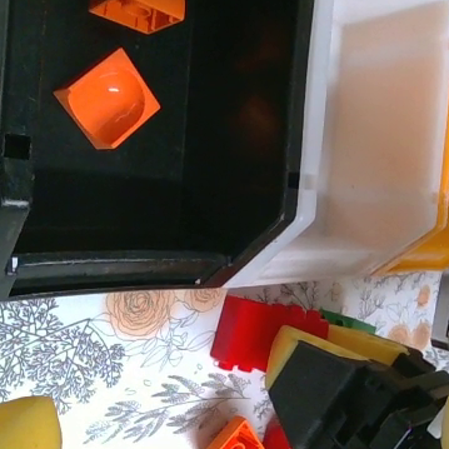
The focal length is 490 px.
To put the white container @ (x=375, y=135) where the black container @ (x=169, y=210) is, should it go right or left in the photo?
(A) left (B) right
(A)
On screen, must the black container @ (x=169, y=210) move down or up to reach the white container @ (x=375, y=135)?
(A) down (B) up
(B)
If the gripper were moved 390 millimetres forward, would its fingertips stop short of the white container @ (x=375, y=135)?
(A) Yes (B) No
(B)
